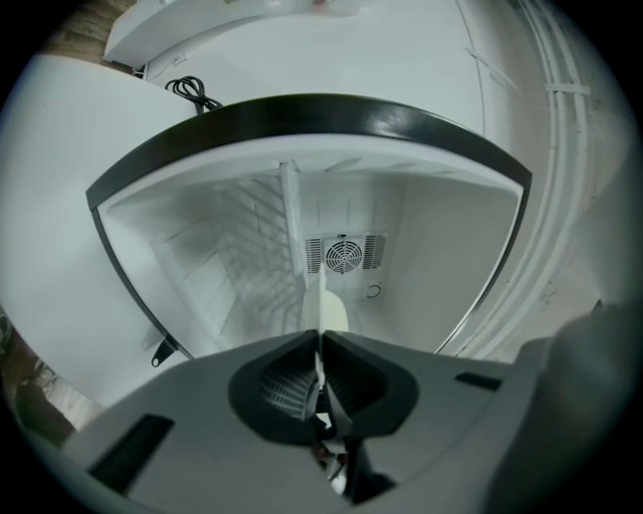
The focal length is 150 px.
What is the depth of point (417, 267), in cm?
27.3
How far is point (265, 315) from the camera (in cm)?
39.3
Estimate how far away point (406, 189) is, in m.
0.269
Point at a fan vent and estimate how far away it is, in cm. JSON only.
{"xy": [344, 253], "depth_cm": 32.1}
